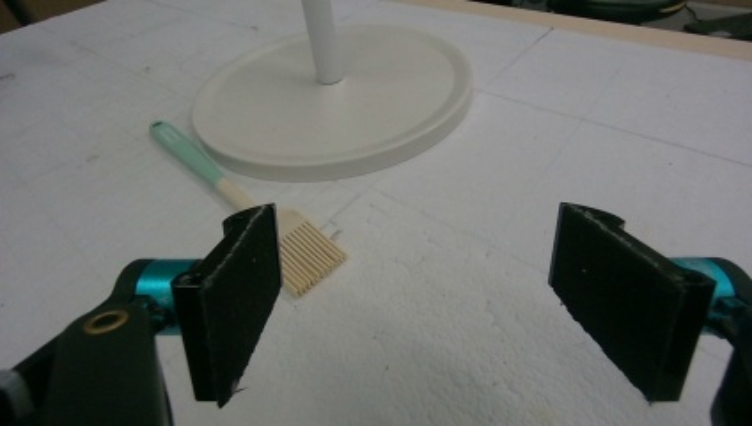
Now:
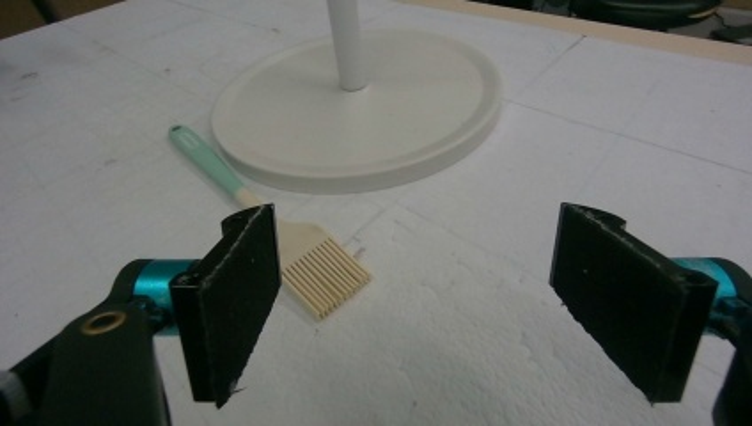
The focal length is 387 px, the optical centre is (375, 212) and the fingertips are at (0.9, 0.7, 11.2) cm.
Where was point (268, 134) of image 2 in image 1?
[248, 126]
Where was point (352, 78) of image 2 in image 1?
[328, 72]
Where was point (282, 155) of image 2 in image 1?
[261, 146]
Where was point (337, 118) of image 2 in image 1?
[315, 109]
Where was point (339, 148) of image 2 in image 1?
[316, 138]
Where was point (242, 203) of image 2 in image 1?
[224, 194]
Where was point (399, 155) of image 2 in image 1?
[374, 143]
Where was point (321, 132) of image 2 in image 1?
[299, 123]
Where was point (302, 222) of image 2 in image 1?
[281, 208]
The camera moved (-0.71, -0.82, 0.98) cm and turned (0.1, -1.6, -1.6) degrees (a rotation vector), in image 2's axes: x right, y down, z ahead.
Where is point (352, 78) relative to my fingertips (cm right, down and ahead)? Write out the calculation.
Same point in image 1: (328, 72)
Lens distortion: small
Without the rotation = (328, 72) rotated by (-0.1, 1.6, 1.6) degrees = (343, 72)
Disparity in x = 343 - 352 = -9 px, too small to triangulate
Depth by eye ≈ 27.5 cm
Right of the camera = (x - centre x) * depth / focal length = (352 - 375) * 27.5 / 387 = -1.6 cm
Down from the camera = (y - centre y) * depth / focal length = (78 - 212) * 27.5 / 387 = -9.5 cm
From the fingertips = (right, down, depth) - fingertips = (-1.6, -9.5, 27.5) - (0.9, 0.7, 11.2) = (-2.5, -10.2, 16.3) cm
Between the fingers? no
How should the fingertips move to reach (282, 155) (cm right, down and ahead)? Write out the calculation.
Same point in image 1: (261, 146)
Lens distortion: small
Without the rotation = (261, 146) rotated by (-0.1, 1.6, 1.6) degrees = (275, 144)
Disparity in y = 144 - 155 = -11 px
Pixels from centre = 144 - 212 = -68 px
Depth = (focal length * move down - pixels from centre * move ahead) / disparity = (387 * (-0.82) - (-68) * 0.98) / (-11) = (-317.34 - (-66.64)) / (-11) = -250.7 / (-11) = 22.8 cm
Right of the camera = (x - centre x) * depth / focal length = (282 - 375) * 22.8 / 387 = -5.5 cm
Down from the camera = (y - centre y) * depth / focal length = (155 - 212) * 22.8 / 387 = -3.4 cm
From the fingertips = (right, down, depth) - fingertips = (-5.5, -3.4, 22.8) - (0.9, 0.7, 11.2) = (-6.4, -4.1, 11.6) cm
Between the fingers? no
